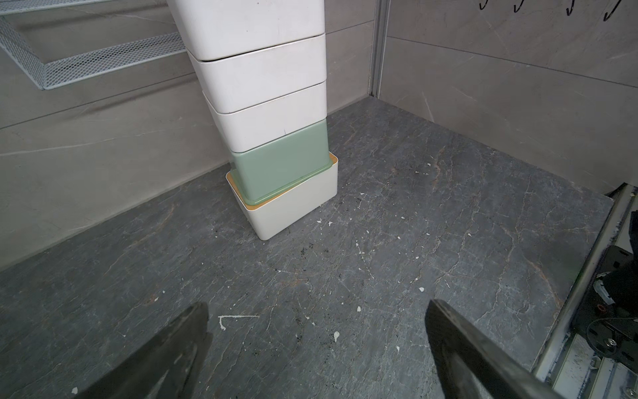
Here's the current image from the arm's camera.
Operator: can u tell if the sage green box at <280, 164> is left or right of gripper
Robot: left
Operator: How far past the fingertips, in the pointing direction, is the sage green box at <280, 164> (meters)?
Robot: 0.303m
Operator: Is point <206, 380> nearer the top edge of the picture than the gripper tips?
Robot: no
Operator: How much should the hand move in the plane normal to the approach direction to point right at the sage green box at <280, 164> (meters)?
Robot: left by 0.067m, down by 0.048m
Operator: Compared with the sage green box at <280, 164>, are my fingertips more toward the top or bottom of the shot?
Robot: bottom
